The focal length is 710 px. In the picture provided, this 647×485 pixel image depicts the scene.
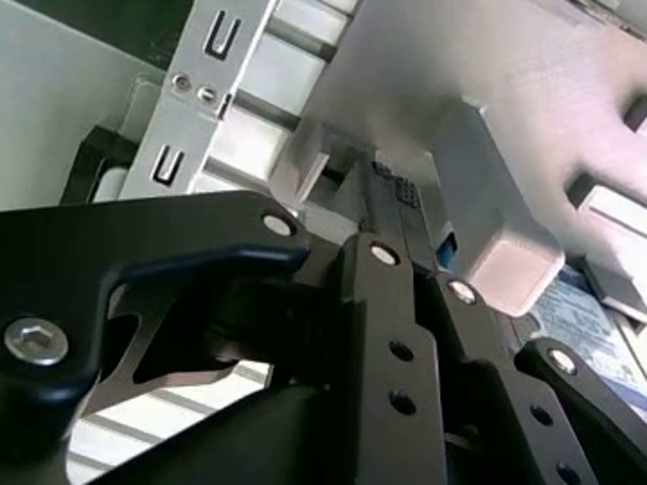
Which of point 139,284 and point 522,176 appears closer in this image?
point 139,284

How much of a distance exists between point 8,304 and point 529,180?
0.33m

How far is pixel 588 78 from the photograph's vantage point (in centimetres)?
34.1

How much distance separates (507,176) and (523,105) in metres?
0.09

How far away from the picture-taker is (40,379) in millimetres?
70

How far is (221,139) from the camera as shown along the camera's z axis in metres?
0.37

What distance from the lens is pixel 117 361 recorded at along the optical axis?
0.318 feet

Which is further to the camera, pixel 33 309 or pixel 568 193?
pixel 568 193

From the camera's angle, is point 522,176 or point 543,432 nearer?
point 543,432

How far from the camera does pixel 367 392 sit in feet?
0.27

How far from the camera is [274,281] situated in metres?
0.11

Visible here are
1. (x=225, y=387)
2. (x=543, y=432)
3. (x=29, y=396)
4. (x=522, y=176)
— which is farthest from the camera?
(x=225, y=387)

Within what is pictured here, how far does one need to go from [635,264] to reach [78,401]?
37.5 cm

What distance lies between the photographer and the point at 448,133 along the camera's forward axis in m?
0.34

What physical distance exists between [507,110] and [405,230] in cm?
22.8

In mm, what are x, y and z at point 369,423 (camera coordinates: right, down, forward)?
(5, 20, 78)

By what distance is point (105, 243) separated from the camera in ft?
0.31

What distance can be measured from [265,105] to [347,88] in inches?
1.67

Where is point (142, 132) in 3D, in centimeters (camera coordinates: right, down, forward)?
(-5.0, -3.1, 19.7)

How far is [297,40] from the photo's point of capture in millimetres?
342

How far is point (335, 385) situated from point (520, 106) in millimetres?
286

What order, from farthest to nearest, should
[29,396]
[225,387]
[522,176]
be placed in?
[225,387]
[522,176]
[29,396]

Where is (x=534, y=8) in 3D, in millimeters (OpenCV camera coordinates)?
(97, -108, 327)
